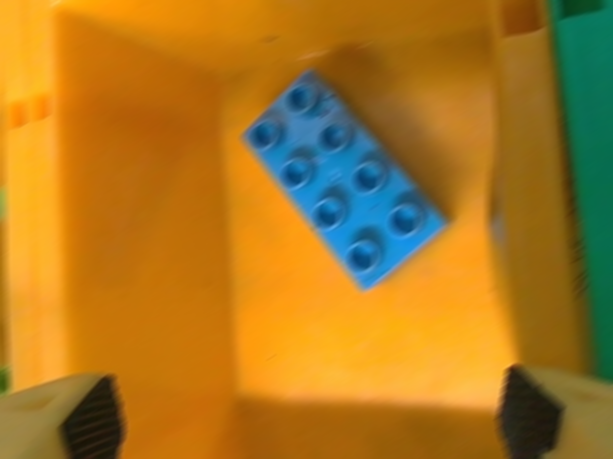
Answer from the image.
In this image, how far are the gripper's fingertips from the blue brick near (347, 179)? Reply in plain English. Right now, the blue brick near (347, 179) is 3 in from the gripper tips.
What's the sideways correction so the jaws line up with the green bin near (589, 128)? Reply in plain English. The arm's lateral step to align the jaws with the green bin near (589, 128) is 2 in right.
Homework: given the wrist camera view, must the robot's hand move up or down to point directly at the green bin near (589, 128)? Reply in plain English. Pointing the TCP at the green bin near (589, 128) means moving it in the image up.
